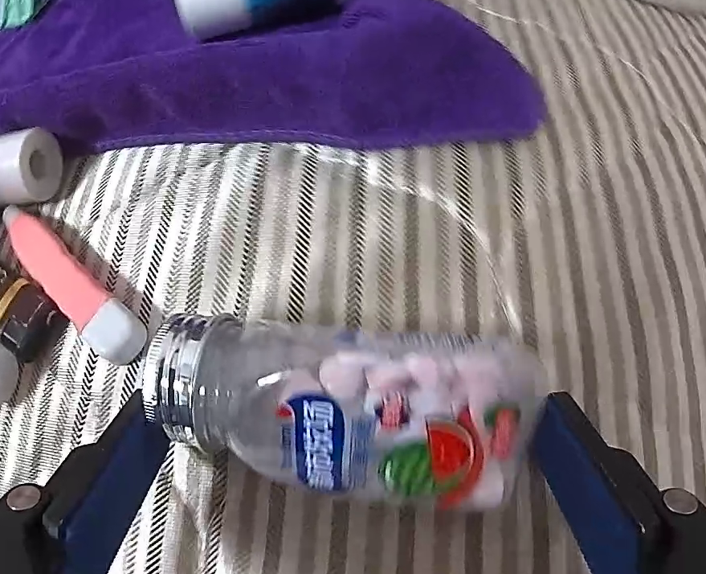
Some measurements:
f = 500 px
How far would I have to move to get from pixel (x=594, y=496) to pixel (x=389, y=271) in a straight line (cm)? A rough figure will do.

Roughly 8cm.

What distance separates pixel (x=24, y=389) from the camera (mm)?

Roughly 135mm.

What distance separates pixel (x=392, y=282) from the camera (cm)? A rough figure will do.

Roughly 14cm.

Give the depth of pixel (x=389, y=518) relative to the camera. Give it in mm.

Roughly 110mm.

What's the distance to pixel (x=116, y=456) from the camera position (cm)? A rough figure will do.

Roughly 8cm.

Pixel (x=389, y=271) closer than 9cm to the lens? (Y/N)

N.

